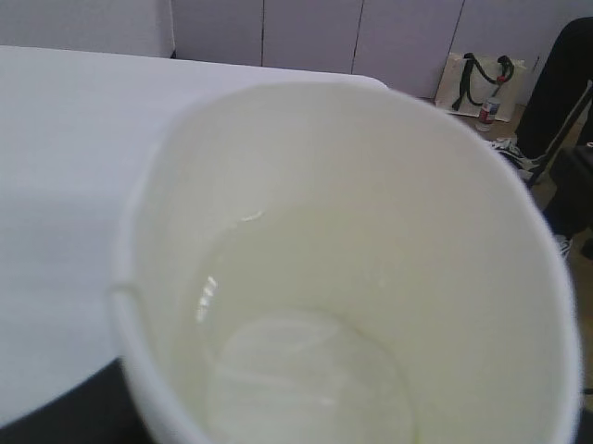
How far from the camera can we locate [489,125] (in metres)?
2.40

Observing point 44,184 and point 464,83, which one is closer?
point 44,184

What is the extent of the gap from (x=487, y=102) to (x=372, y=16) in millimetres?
771

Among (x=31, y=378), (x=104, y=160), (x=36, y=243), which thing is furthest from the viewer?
(x=104, y=160)

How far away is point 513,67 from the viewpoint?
2362mm

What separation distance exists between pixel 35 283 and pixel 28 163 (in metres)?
0.11

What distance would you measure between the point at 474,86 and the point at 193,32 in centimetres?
145.5

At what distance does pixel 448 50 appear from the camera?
2.33m

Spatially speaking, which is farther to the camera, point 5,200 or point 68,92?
point 68,92

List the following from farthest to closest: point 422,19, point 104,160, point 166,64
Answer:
1. point 422,19
2. point 166,64
3. point 104,160

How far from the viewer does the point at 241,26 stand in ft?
6.87

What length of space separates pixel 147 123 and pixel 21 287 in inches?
6.67

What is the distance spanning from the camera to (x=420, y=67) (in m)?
2.39

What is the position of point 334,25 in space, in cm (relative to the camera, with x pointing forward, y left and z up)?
(221.6, -18.6, 88.0)

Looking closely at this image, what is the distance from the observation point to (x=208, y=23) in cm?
206.0

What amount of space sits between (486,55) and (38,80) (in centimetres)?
238.7

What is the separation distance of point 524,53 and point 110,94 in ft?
8.02

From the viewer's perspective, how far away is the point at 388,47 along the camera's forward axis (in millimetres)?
2315

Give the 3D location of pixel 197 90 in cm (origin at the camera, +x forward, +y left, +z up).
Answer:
(41.2, 8.9, 10.5)

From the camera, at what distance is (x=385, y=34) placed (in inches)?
89.47

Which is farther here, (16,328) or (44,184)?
(44,184)

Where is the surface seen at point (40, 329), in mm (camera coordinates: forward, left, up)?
(210, 117, -56)

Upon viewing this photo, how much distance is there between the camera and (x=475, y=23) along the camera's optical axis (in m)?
2.25
